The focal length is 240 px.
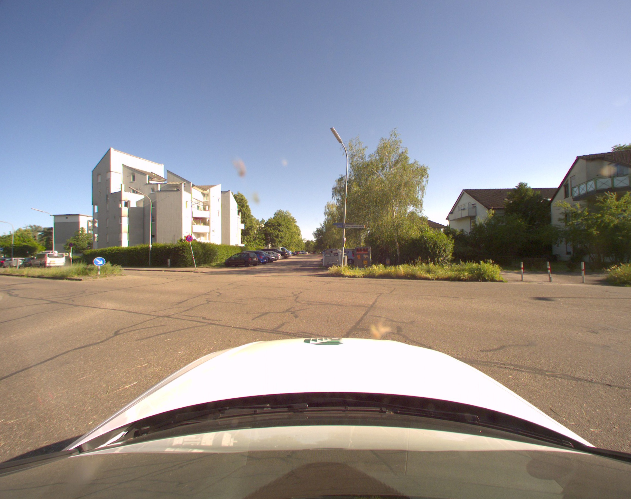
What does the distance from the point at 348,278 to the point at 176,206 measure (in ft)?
123

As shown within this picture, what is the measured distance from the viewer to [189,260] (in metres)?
25.5

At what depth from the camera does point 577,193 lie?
20221 mm

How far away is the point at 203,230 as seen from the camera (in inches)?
1707

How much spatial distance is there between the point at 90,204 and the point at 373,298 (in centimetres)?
5765

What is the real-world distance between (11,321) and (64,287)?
7.84m

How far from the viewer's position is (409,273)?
45.3 feet

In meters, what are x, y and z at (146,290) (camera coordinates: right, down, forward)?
(-7.73, 1.87, 10.52)

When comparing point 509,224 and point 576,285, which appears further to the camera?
point 509,224

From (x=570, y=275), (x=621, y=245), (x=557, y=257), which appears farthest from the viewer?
(x=557, y=257)

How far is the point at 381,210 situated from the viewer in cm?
1882

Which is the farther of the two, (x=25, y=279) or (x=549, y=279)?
(x=25, y=279)

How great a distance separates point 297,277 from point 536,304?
1117cm

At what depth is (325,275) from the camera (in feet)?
51.5

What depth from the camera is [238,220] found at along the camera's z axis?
221ft

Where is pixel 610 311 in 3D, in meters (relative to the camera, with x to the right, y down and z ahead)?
(6.85, 1.48, 5.56)

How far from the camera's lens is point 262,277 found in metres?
15.1

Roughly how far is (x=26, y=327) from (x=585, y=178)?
3429cm

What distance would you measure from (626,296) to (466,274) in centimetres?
537

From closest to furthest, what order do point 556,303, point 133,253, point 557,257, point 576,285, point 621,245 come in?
point 556,303 → point 576,285 → point 621,245 → point 557,257 → point 133,253

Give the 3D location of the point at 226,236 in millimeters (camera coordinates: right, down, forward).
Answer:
(-22362, -2739, 56596)

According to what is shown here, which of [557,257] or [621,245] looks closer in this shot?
[621,245]

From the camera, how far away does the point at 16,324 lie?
566 cm
